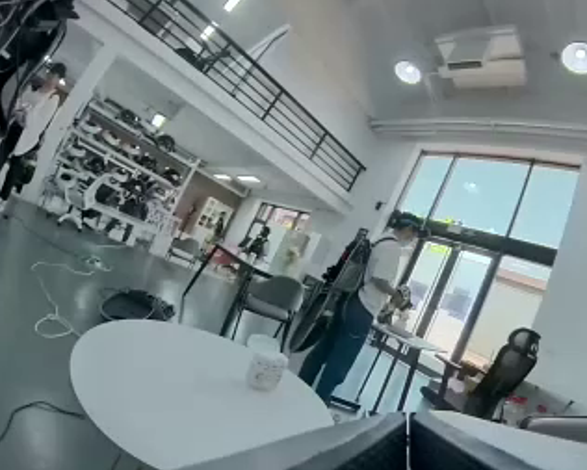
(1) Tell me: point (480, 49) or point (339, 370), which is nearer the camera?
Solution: point (339, 370)
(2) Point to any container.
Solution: (264, 359)
